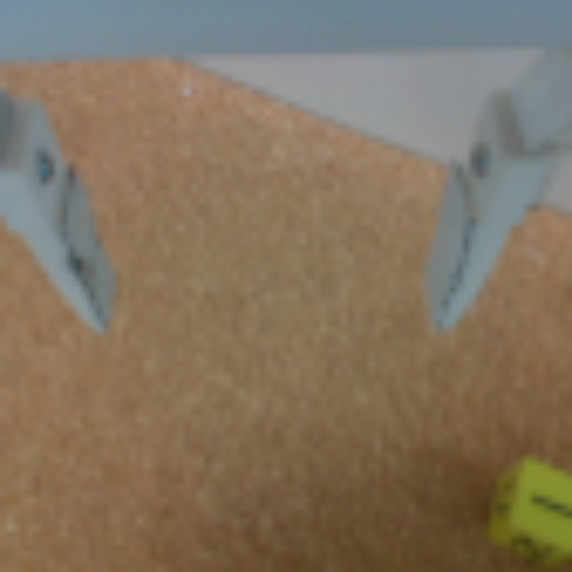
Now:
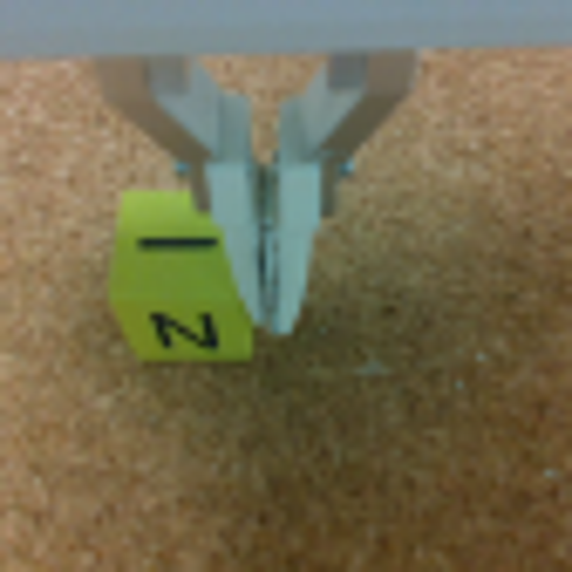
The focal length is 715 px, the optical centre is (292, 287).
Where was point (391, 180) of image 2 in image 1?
out of view
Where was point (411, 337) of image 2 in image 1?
out of view
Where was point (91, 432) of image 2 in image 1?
out of view
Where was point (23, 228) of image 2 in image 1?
[428, 422]
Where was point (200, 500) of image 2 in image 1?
out of view
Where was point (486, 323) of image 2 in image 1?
out of view
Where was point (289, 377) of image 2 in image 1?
out of view
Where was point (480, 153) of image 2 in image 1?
out of view
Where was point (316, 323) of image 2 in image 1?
out of view
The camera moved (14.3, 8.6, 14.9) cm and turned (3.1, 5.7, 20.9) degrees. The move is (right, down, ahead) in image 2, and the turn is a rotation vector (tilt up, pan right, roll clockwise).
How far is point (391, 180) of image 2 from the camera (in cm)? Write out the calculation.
In image 1: out of view, so can't triangulate
Depth ~ 23.6 cm
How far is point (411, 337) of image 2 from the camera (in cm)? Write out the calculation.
In image 1: out of view, so can't triangulate
Depth ~ 20.7 cm
